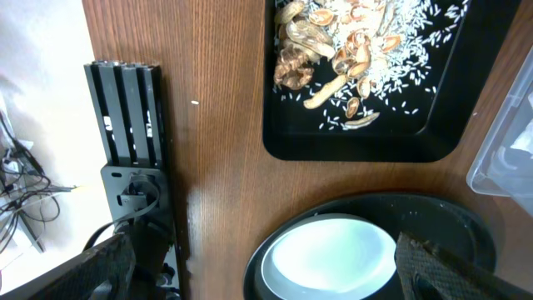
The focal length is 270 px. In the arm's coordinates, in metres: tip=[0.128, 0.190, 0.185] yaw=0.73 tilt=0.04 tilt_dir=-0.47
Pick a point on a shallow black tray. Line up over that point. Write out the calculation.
Shallow black tray: pixel (415, 138)
Where the gripper would land: (263, 95)
Offset right in the picture ≈ 0.164 m
Offset up in the picture ≈ -0.050 m
Picture right, in the arm's axes = (cos(yaw), sin(yaw)) = (cos(0.73), sin(0.73)) = (0.745, 0.667)
Picture up, in the arm's axes = (-sin(yaw), cos(yaw)) = (-0.667, 0.745)
Move = offset right × picture right + offset up × picture up = 0.164 × (0.745, 0.667) + (-0.050) × (-0.667, 0.745) = (0.156, 0.072) m
Goal = tip + move = (0.128, 0.190) + (0.156, 0.072) = (0.284, 0.262) m
Distance to move = √(0.156² + 0.072²) = 0.172 m
Lined up before the move (within 0.02 m)? 0.172 ≥ 0.02, so no
